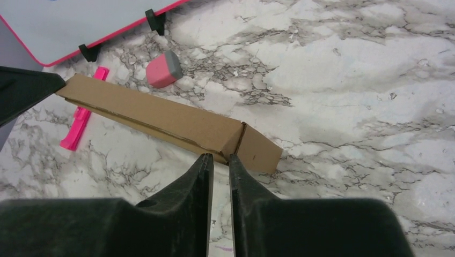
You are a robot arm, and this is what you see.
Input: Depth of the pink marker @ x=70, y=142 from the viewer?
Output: About 396 mm
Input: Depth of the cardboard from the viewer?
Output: About 167 mm
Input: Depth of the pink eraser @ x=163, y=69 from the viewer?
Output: About 342 mm
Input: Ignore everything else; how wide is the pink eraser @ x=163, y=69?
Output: About 55 mm
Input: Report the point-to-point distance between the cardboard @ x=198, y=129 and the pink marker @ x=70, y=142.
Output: About 340 mm
